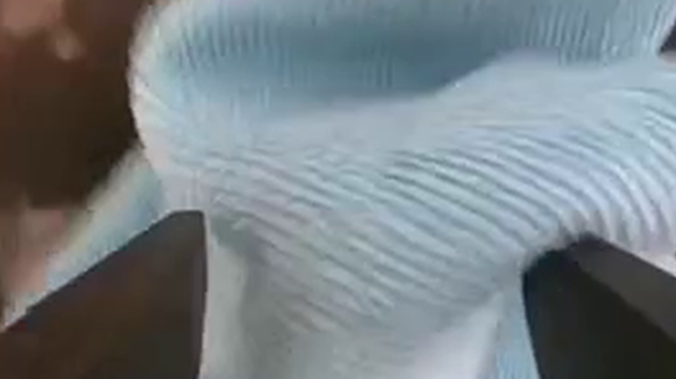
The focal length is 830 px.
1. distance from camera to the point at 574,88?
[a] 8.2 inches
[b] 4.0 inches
[b]
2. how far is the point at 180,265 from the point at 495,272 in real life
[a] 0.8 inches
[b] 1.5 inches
[b]
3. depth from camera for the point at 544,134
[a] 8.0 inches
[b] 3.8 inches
[b]
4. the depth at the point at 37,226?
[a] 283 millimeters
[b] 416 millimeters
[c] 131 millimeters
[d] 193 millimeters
[d]
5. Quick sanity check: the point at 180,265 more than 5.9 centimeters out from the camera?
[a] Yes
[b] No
[a]
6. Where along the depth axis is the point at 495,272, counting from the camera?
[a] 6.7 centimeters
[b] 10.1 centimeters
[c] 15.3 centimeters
[b]
